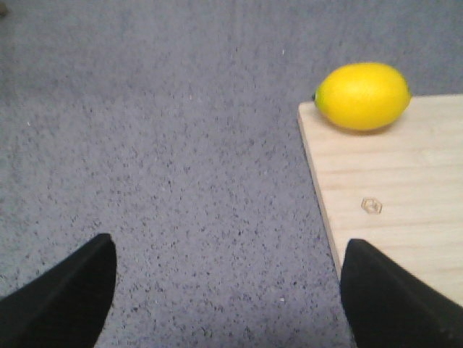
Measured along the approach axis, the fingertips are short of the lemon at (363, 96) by 22.3 cm.
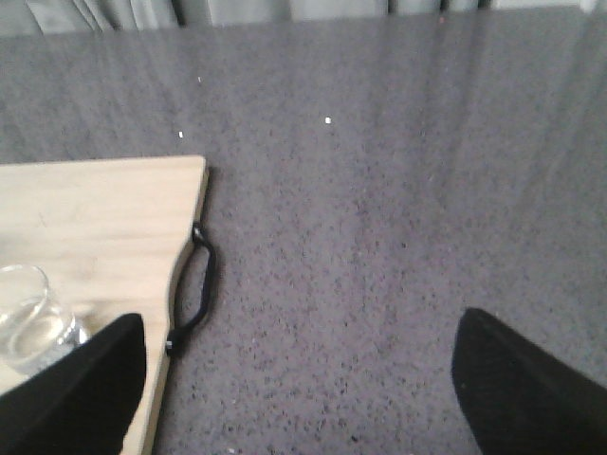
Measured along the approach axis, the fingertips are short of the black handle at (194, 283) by 21.4 cm.
